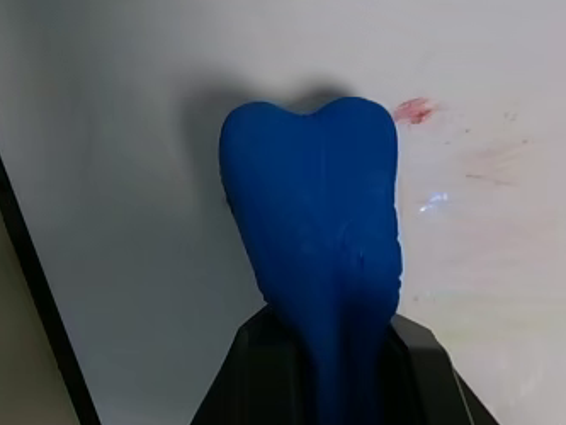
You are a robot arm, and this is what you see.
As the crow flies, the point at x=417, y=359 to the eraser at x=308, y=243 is 3 centimeters.
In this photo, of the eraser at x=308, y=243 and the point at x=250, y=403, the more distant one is the eraser at x=308, y=243.
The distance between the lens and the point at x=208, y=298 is 16 centimeters.
